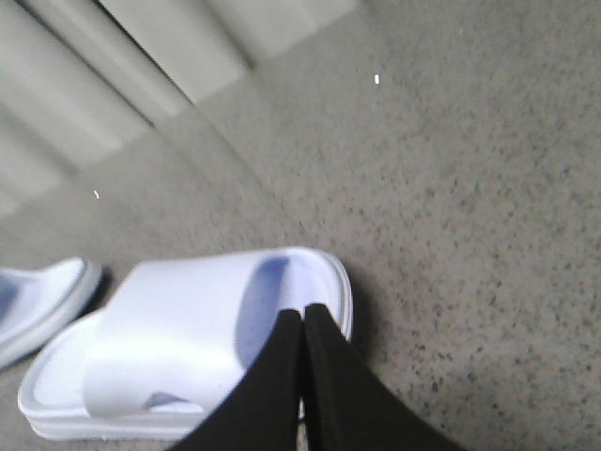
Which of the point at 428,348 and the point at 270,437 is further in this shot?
the point at 428,348

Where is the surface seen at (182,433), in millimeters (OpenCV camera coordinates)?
(-59, 107, 227)

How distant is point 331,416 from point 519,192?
0.611 feet

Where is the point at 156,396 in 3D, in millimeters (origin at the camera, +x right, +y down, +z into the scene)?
(-68, 83, 213)

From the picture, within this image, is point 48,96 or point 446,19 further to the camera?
point 48,96

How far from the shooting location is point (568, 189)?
0.208 meters

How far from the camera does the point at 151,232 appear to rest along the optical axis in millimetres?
419

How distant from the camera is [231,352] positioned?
0.198 metres

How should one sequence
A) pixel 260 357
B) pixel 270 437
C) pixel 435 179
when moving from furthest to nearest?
1. pixel 435 179
2. pixel 260 357
3. pixel 270 437

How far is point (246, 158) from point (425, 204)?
8.24 inches

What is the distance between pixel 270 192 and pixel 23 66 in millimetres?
467

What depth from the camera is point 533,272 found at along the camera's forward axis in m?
0.191

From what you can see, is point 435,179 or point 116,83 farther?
point 116,83

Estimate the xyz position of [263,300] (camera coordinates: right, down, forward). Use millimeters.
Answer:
(-21, 43, 234)

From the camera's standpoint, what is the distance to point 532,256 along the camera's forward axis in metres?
0.196

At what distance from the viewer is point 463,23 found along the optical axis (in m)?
0.362

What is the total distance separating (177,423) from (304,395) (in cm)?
15.3

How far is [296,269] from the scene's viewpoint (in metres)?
0.246

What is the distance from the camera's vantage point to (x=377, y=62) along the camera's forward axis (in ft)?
1.308

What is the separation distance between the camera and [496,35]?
1.061 ft

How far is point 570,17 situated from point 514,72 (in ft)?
0.178

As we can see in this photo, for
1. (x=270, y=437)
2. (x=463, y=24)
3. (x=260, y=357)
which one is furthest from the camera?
(x=463, y=24)

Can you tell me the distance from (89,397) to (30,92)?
55.5 cm
